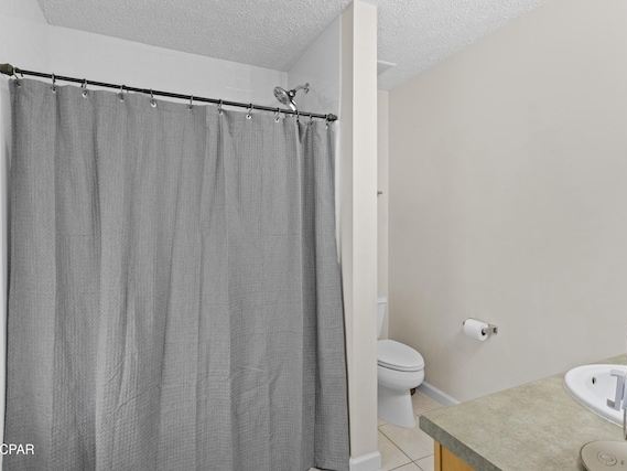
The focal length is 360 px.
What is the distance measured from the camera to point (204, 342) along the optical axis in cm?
162

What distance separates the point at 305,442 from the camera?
6.16 ft

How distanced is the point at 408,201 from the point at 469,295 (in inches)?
33.5

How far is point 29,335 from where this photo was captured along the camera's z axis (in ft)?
4.45

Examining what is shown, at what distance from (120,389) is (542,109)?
2.43m

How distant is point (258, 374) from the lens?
175 cm

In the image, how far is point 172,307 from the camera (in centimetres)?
157

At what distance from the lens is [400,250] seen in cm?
290

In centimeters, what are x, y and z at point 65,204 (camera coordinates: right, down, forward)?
(-101, -13, 143)

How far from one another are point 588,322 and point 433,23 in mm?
1752

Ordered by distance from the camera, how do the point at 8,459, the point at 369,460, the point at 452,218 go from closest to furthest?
the point at 8,459
the point at 369,460
the point at 452,218

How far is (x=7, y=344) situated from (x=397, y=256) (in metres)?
2.46

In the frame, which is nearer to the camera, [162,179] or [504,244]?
[162,179]

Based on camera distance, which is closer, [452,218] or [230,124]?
[230,124]

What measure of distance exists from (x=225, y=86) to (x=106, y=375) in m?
1.95

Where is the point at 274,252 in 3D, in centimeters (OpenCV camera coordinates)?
(-20, 8, 180)

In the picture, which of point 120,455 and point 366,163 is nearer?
point 120,455

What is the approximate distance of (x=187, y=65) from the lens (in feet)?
7.82

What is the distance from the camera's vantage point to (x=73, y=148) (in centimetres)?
143

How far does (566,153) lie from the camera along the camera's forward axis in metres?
1.79

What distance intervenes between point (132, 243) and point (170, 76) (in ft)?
4.48

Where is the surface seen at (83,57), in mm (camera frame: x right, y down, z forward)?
(-1383, -1064, 2110)

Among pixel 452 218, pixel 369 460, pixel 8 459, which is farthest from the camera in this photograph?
pixel 452 218
